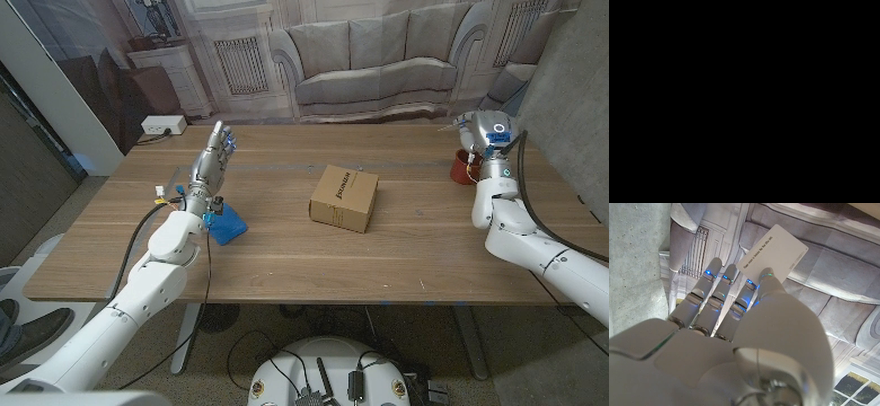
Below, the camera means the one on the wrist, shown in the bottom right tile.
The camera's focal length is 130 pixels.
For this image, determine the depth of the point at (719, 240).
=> Approx. 46.7 cm
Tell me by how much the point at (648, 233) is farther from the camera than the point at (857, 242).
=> Approx. 7.9 cm
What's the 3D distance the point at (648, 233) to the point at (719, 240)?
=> Approx. 27.2 cm
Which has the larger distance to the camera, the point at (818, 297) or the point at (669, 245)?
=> The point at (669, 245)
